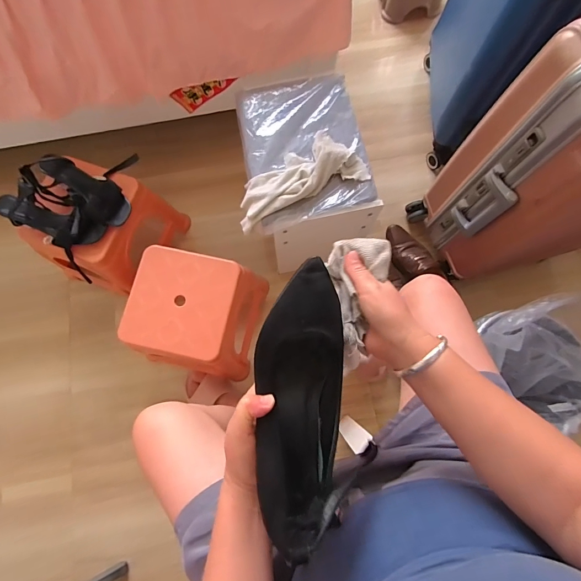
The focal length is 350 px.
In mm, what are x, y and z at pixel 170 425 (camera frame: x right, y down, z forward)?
(-169, 190, 483)

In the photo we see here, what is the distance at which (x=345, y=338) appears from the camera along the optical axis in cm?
36.1

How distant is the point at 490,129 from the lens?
2.178ft

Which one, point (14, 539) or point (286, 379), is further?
point (14, 539)

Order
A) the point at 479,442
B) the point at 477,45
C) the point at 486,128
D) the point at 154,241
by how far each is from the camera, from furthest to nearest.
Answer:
the point at 154,241
the point at 477,45
the point at 486,128
the point at 479,442

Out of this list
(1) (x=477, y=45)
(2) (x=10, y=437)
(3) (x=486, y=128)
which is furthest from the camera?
(2) (x=10, y=437)

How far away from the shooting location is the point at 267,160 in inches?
27.21

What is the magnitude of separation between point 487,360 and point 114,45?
950 millimetres

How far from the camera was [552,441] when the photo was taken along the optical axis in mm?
278

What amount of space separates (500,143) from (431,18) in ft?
3.17

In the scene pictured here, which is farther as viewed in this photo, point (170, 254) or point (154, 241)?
point (154, 241)

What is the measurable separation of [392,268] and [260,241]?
461 millimetres

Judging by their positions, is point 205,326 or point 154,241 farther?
point 154,241

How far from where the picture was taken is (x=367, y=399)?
94.5cm

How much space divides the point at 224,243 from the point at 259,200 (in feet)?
1.92

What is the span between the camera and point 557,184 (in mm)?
544

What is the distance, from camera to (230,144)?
41.82 inches

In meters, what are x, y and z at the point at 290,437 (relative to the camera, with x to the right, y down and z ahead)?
(-0.001, 0.132, 0.312)

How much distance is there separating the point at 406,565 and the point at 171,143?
113.1 cm

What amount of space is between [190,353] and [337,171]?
471 mm

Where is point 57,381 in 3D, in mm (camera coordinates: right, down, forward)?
(-899, 351, 1312)

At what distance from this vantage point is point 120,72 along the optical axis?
80.4 cm

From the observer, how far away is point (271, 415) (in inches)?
12.33
